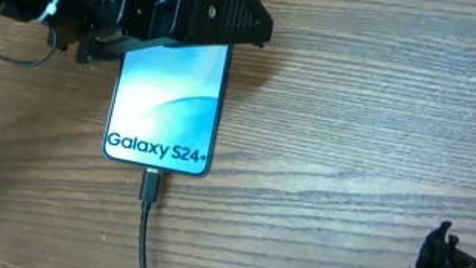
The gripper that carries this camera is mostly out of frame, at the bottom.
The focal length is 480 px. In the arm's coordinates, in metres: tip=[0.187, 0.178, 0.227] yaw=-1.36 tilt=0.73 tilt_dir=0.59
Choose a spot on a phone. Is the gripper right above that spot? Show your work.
Phone: pixel (173, 79)
Where the gripper would land: (300, 223)
Offset right in the picture ≈ -0.084 m
Offset up in the picture ≈ 0.100 m
Picture right, in the arm's axes = (cos(yaw), sin(yaw)) = (cos(-1.36), sin(-1.36)) = (0.209, -0.978)
Picture up, in the arm's axes = (-sin(yaw), cos(yaw)) = (0.978, 0.209)
Move = offset right · picture right + offset up · picture up = -0.084 · (0.209, -0.978) + 0.100 · (0.978, 0.209) = (0.080, 0.103) m
Goal = tip + move = (0.187, 0.178) + (0.080, 0.103) = (0.267, 0.281) m
Length of the move = √(0.080² + 0.103²) = 0.130 m
Lined up (within 0.02 m)? 0.130 ≥ 0.02, so no
